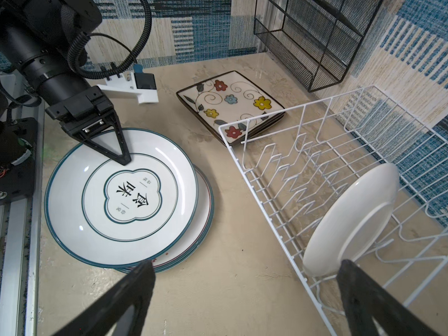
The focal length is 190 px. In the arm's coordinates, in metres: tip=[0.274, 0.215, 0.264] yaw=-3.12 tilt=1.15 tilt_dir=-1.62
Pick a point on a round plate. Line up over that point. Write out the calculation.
Round plate: pixel (119, 211)
Spot straight below the gripper: (221, 311)
Offset right in the picture ≈ -0.178 m
Offset up in the picture ≈ 0.117 m
Picture right, in the arm's axes = (cos(yaw), sin(yaw)) = (cos(-3.12), sin(-3.12)) = (-1.000, -0.022)
Picture up, in the arm's axes = (-sin(yaw), cos(yaw)) = (0.022, -1.000)
Move = offset right × picture right + offset up × picture up = -0.178 × (-1.000, -0.022) + 0.117 × (0.022, -1.000) = (0.181, -0.113) m
Target = tip + move = (0.274, 0.215) + (0.181, -0.113) = (0.455, 0.102) m
Length of the move = √(0.181² + (-0.113)²) = 0.213 m
Lined up before moving (within 0.02 m)? 0.213 ≥ 0.02, so no
